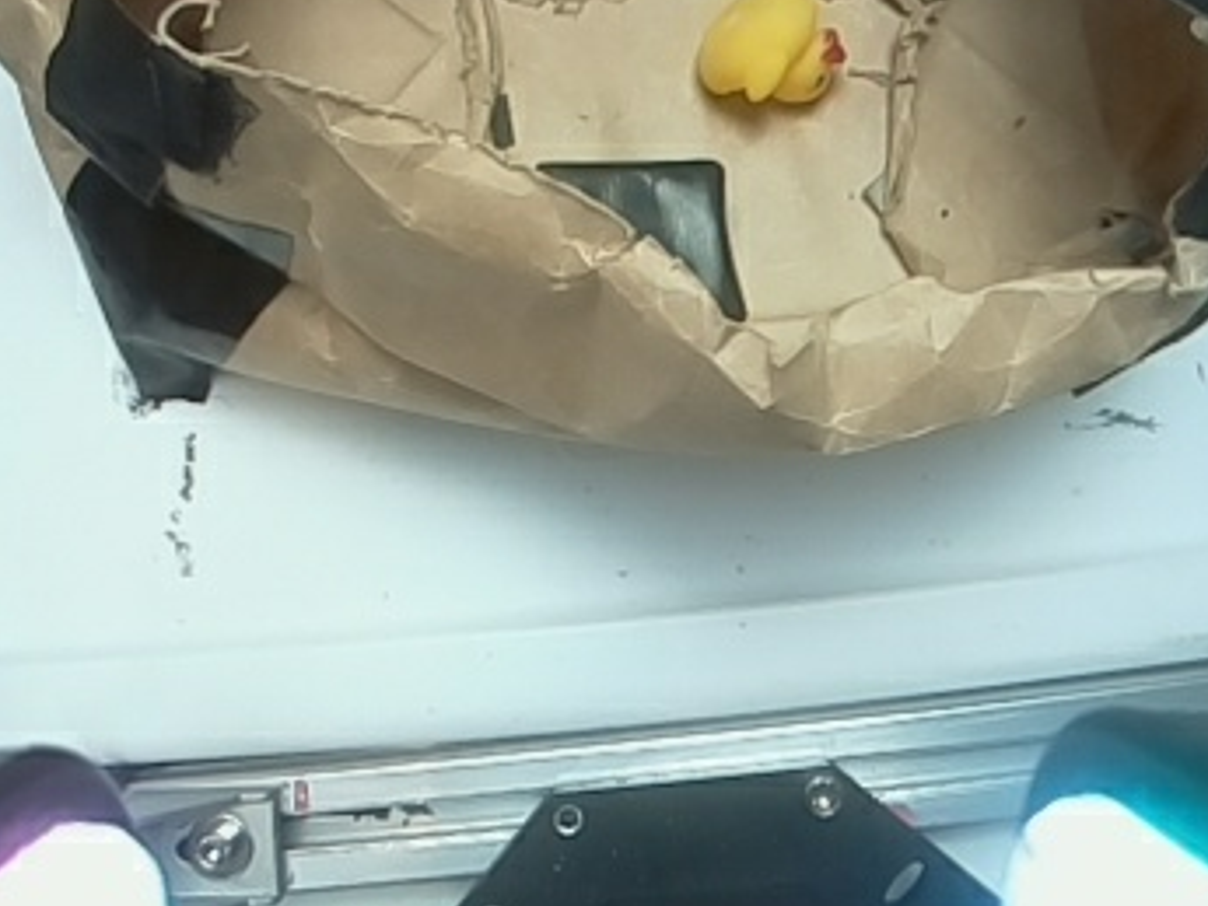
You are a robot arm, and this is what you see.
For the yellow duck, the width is 1.2 in.
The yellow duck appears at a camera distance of 10.9 in.
